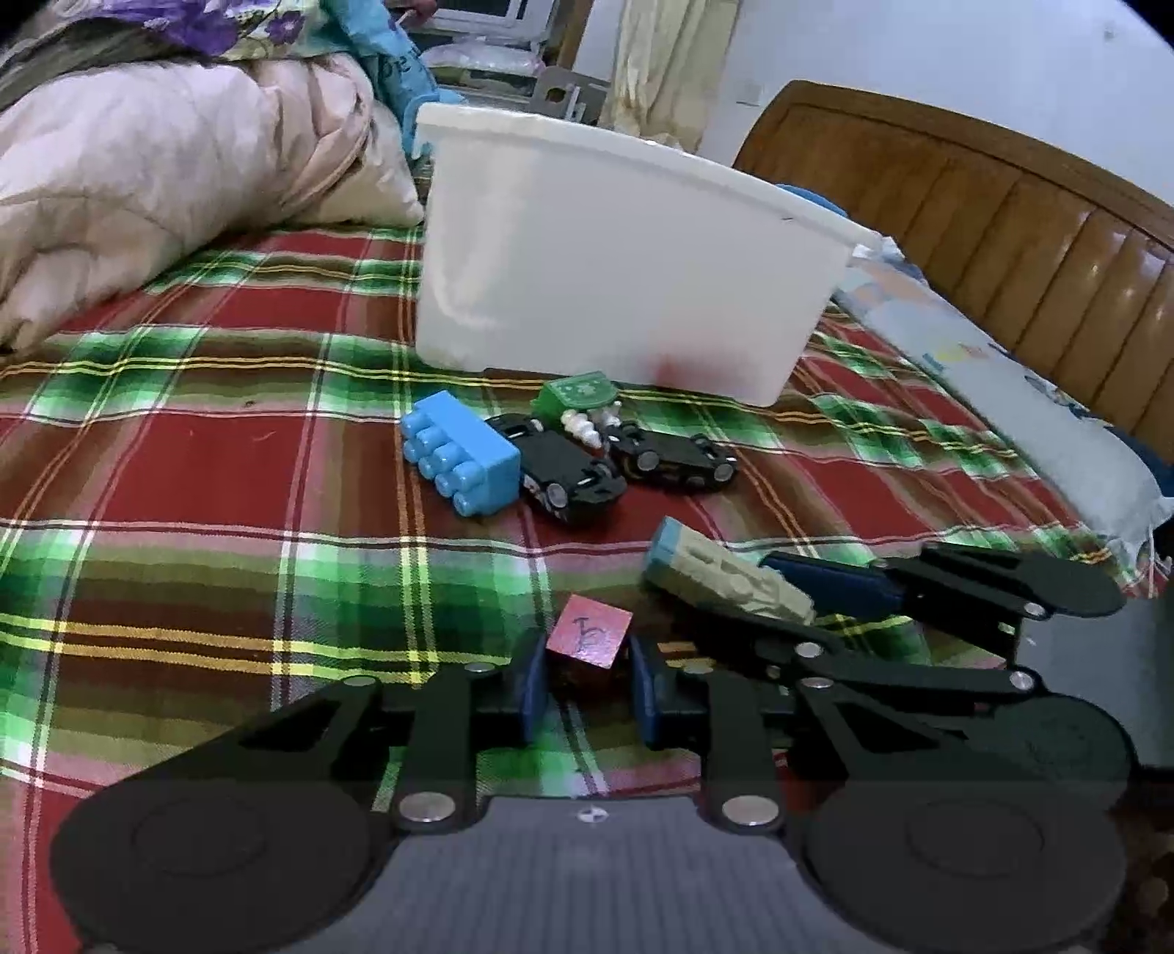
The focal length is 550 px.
Suppose the arm on whichever side of the frame is closer handles the pillow @ (x=1028, y=412). Is that the right-side arm?
yes

If the pillow @ (x=1028, y=412) must end up exactly halfway across the photo, which way does it travel, right or left?
left

